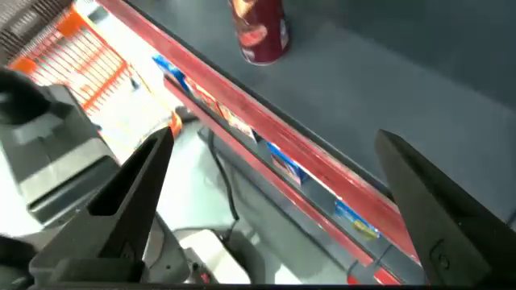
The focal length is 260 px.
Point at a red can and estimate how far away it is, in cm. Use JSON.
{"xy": [259, 15], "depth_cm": 28.0}
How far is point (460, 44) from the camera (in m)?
0.29
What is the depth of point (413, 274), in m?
0.56
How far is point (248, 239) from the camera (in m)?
1.25
